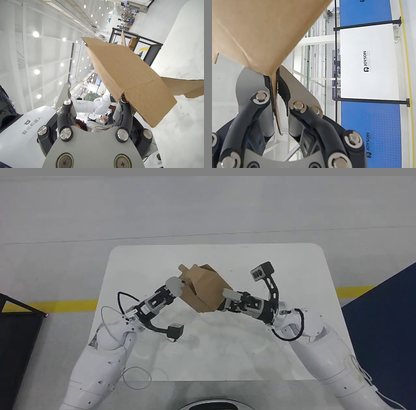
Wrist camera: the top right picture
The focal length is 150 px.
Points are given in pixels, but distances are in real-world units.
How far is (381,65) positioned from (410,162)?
147.3 cm

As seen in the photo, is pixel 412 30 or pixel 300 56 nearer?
pixel 412 30

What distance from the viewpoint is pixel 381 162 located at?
2515 mm

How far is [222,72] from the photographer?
211.09 inches

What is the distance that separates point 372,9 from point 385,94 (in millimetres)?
1528

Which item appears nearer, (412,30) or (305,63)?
(412,30)

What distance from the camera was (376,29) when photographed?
8.948ft

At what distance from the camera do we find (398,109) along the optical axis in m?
2.52

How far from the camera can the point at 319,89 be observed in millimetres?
9261

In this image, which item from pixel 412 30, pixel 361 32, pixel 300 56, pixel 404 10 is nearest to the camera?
pixel 412 30

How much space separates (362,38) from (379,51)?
14.49 inches

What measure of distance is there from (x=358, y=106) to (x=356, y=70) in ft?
2.02

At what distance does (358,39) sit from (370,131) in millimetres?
1560

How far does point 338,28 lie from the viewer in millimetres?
2924

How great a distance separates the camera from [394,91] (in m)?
2.56

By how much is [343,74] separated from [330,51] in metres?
6.78

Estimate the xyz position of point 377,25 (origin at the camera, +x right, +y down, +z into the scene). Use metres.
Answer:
(1.120, -1.037, 2.727)

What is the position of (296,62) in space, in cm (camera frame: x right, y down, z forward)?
(-99.8, -121.6, 827.9)

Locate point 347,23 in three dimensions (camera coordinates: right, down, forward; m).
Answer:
(0.646, -1.168, 2.883)

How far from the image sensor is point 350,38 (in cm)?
284.1

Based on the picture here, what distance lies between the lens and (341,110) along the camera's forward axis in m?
2.75

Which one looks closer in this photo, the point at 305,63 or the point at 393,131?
the point at 393,131

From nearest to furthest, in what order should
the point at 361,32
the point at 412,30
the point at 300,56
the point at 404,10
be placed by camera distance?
1. the point at 412,30
2. the point at 404,10
3. the point at 361,32
4. the point at 300,56
